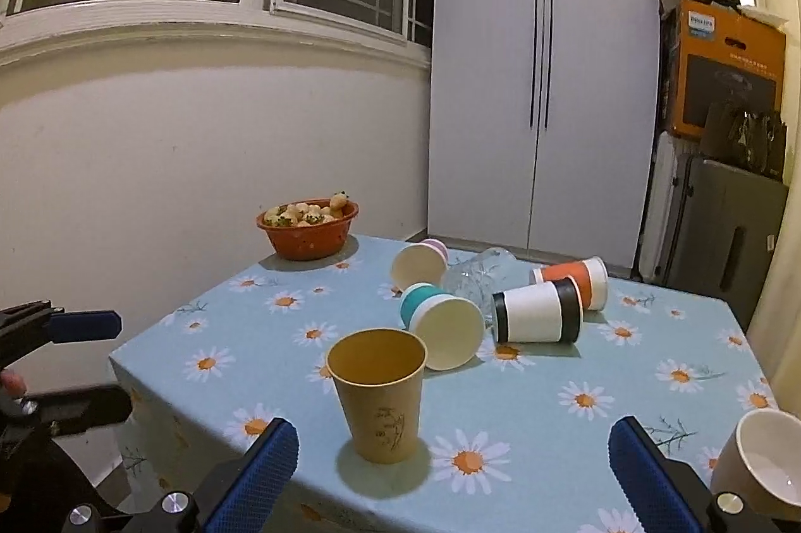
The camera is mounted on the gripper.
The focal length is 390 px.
Q1. To touch the orange cup at <590, 274> and then the tan paper cup at <376, 368>, should the gripper travel to the right or left?
A1. Left.

Q2. A laser rangefinder at the camera fires one pulse that strikes both the orange cup at <590, 274> and the tan paper cup at <376, 368>. Does the reflection off the orange cup at <590, 274> come back later?
A2. Yes.

Q3. In a horizontally flipped copy of this photo, which side would the tan paper cup at <376, 368> be on compared with the orange cup at <590, 274>, left or right?
A3. Right.

